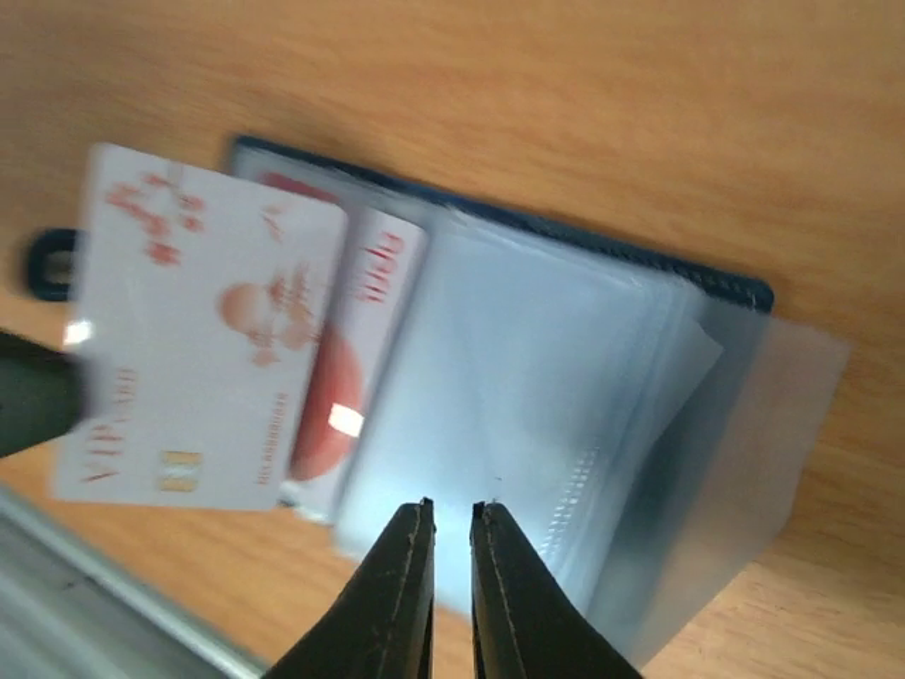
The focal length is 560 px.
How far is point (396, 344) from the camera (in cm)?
14.9
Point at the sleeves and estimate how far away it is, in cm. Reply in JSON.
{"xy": [566, 410], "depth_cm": 12.9}
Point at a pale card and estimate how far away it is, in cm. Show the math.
Pixel: (212, 340)
Edge pixels: (168, 505), (221, 174)
Span in the image = √((221 − 168)² + (505 − 174)²) = 335 px
True span ≈ 8.6 cm
Distance = focal length × true span / span in the image = 560 × 8.6 / 335 = 14.4 cm
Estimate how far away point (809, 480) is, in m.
0.12
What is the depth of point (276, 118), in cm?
17.3
